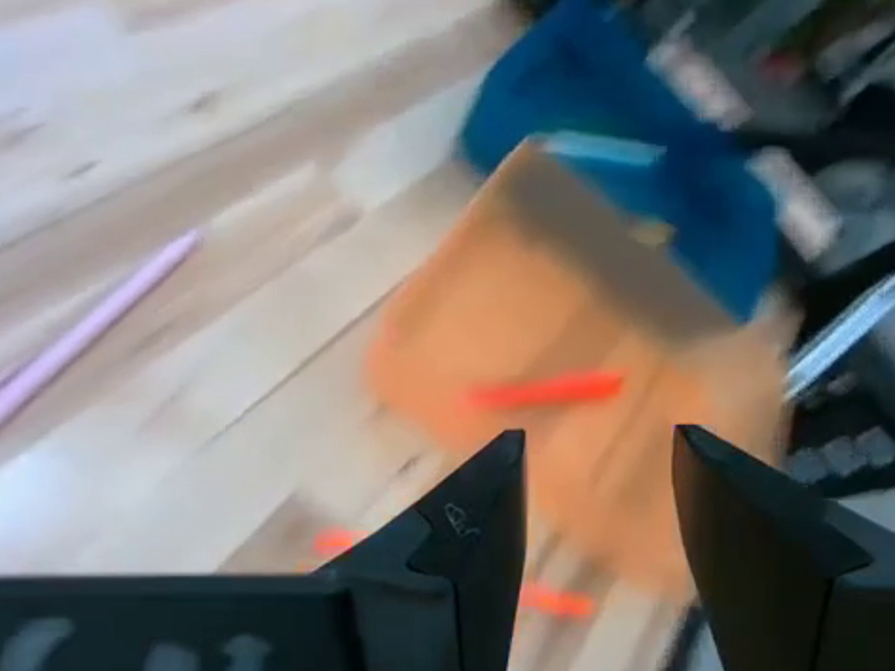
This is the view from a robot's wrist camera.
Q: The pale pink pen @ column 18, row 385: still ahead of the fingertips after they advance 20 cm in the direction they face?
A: No.
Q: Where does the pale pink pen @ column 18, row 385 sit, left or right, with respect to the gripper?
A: left
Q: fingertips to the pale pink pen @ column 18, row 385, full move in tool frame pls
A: 22.5 cm left, 4.5 cm down, 13.2 cm forward.
